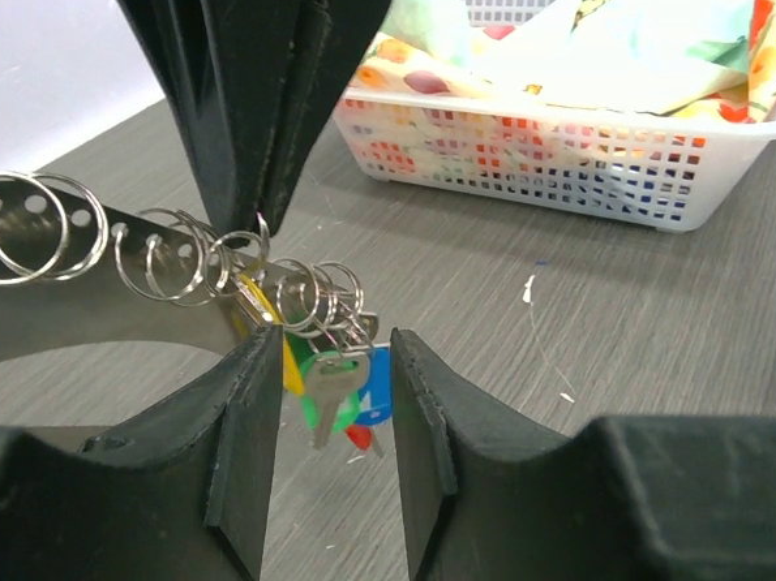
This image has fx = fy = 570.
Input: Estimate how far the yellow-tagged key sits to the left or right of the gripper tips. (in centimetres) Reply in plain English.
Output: My estimate is 2.2 centimeters to the left.
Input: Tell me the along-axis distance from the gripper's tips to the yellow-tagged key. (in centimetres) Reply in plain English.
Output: About 1.4 centimeters.
